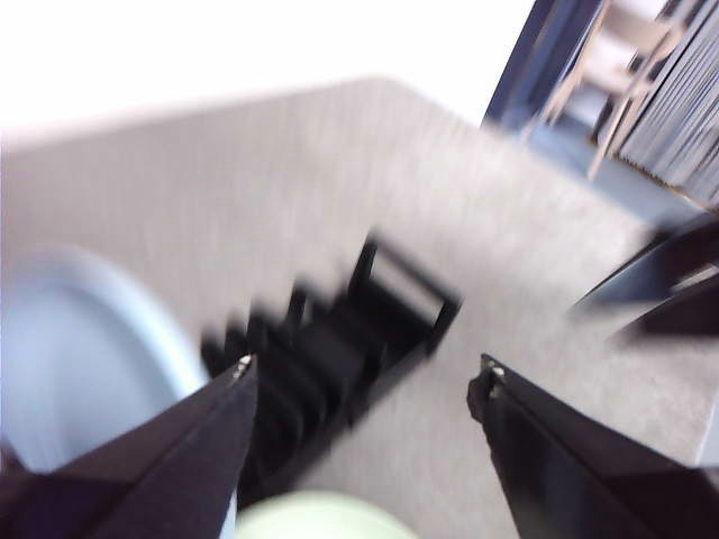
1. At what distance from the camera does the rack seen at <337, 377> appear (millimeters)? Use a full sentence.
The distance between the lens and the rack seen at <337, 377> is 402 mm.
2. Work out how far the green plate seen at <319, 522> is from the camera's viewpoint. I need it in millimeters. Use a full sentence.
The distance from the camera to the green plate seen at <319, 522> is 364 mm.
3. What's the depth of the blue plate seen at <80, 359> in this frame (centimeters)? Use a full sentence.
The z-distance from the camera to the blue plate seen at <80, 359> is 30.4 cm.
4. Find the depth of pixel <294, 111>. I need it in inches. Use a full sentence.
The camera is separated from pixel <294, 111> by 33.1 in.
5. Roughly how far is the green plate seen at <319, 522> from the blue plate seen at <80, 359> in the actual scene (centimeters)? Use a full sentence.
In the real scene, the green plate seen at <319, 522> and the blue plate seen at <80, 359> are separated by 19.5 cm, point to point.
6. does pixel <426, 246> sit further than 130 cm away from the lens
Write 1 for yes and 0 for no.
0
